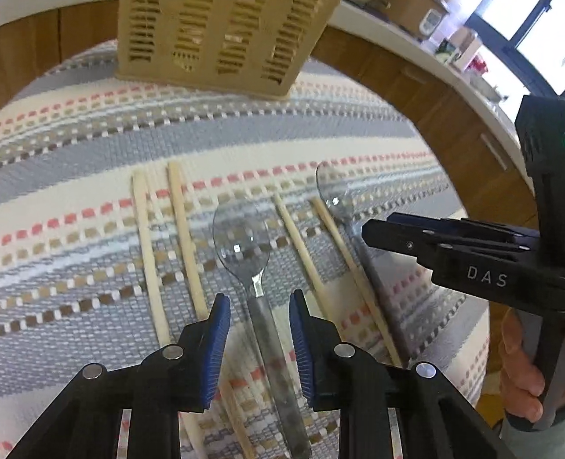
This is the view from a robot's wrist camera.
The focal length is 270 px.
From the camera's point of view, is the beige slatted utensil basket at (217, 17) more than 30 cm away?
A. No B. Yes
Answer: A. No
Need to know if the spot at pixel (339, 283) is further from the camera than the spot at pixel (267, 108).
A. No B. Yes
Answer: A. No
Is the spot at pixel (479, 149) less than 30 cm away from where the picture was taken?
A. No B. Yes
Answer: A. No
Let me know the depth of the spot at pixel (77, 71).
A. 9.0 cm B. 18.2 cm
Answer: B. 18.2 cm
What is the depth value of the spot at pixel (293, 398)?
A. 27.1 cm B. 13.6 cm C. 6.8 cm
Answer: B. 13.6 cm
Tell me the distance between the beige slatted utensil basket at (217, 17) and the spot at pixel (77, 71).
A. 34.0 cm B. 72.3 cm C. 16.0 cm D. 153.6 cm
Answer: C. 16.0 cm
